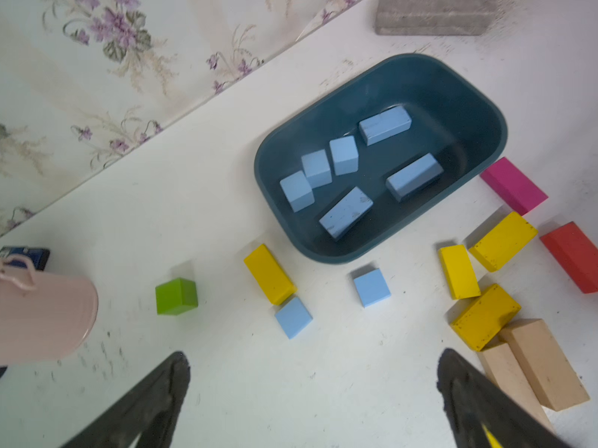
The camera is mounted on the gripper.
Question: To aim at the blue building blocks seen at 343,155, where should the TCP go, across and up or down in centimeters? Answer in JSON. Positive means right and down.
Answer: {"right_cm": 3.6, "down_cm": -1.6}

Question: Say whether the arm needs to shift left or right to align with the loose blue cube seen at 371,288. Answer in JSON.
Answer: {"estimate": "right"}

Question: Would a 30 cm advance of the TCP along its approach vector fall short of the blue building blocks seen at 343,155? Answer in JSON.
Answer: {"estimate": false}

Question: Current distance from fingertips to the yellow brick seen at 269,273 in centimeters? Answer in JSON.
Answer: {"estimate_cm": 17.8}

Question: how far left or right do the fingers have to go to be in line with the green cube seen at 176,295
[centimeters] Answer in JSON. Use signs: + is right.
Answer: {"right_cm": -14.8}

Question: Still short of the loose blue cube seen at 371,288 after the jaws advance 6.5 cm straight ahead? Answer in JSON.
Answer: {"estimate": true}

